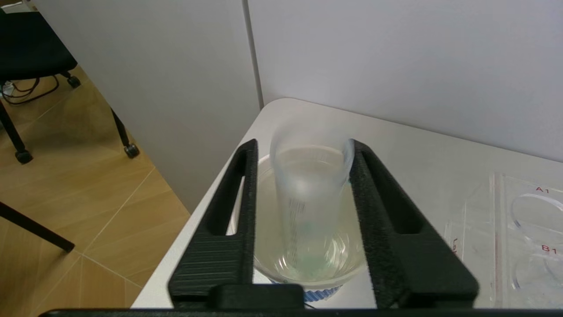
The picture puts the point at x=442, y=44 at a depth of 0.223 metres.
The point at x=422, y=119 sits 0.287 metres from the camera.
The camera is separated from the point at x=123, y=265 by 1.035 metres.
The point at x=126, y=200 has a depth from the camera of 1.208 metres.
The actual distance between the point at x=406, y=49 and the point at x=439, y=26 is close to 0.030 metres.
